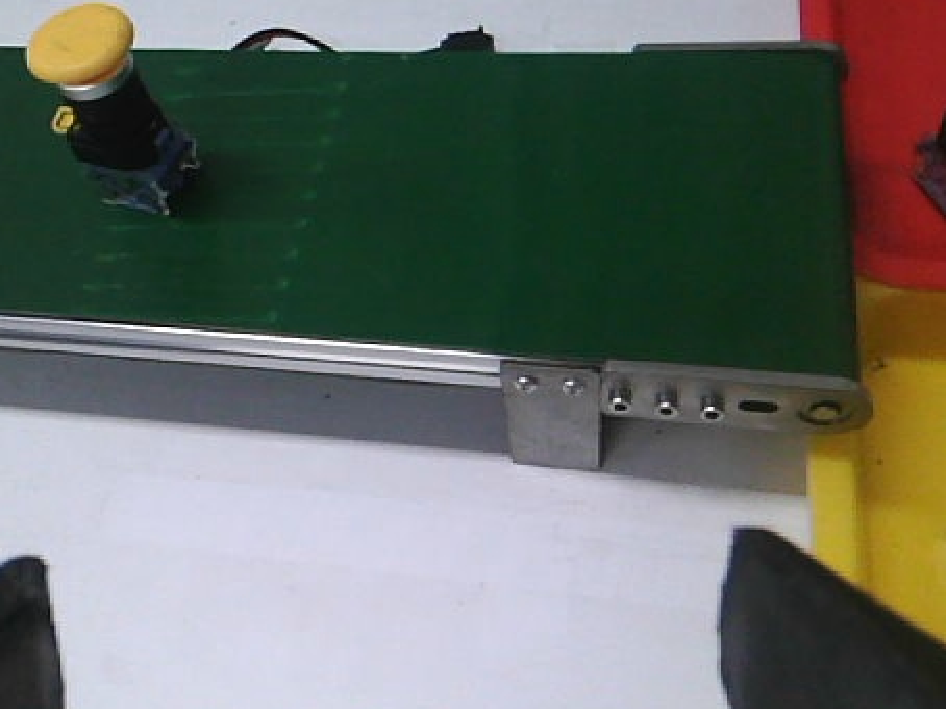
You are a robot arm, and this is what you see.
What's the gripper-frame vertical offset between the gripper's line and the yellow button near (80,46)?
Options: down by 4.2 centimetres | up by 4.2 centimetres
up by 4.2 centimetres
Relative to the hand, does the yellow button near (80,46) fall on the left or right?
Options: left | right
left
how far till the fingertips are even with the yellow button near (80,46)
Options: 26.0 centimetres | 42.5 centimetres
26.0 centimetres
